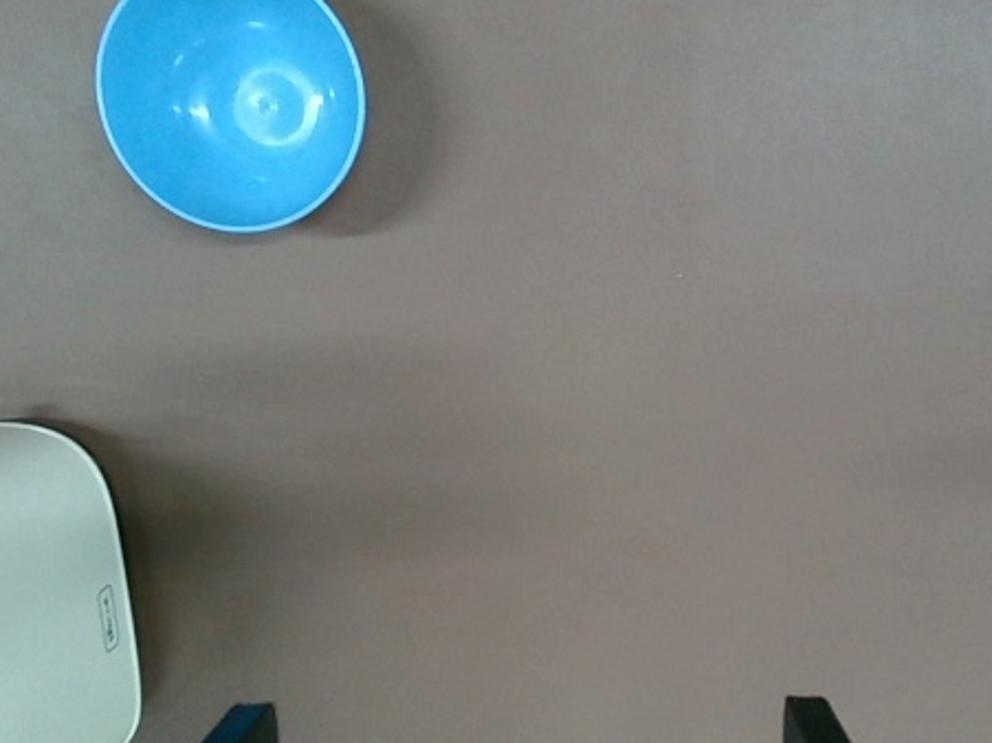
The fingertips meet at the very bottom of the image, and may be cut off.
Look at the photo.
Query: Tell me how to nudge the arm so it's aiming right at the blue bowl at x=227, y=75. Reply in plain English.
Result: 18.9 cm left and 21.0 cm up to line up with the blue bowl at x=227, y=75.
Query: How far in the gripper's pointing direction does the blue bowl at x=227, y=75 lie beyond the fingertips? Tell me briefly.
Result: Estimated 32.1 cm.
